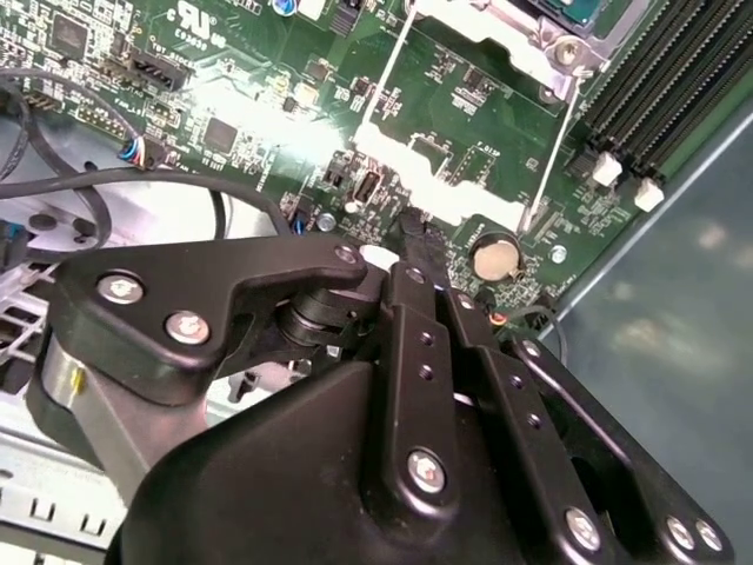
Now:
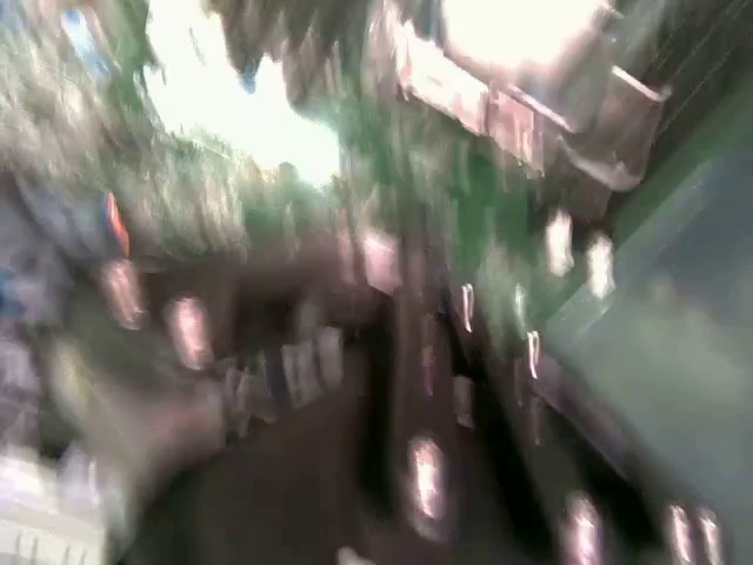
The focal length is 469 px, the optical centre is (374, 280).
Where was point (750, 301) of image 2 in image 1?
out of view
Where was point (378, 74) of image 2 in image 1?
out of view
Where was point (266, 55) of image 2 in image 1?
out of view
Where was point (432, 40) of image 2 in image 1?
out of view
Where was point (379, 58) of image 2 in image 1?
out of view
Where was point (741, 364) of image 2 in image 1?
out of view
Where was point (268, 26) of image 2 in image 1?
out of view
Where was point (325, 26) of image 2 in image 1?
out of view
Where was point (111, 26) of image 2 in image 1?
out of view
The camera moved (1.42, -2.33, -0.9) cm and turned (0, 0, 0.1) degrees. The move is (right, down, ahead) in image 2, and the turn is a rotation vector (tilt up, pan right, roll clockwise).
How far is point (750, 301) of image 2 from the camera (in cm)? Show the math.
Same point in image 1: out of view, so can't triangulate
Depth: about 16.7 cm
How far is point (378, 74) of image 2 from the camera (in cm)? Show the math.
Same point in image 1: out of view, so can't triangulate
Depth: about 15.9 cm
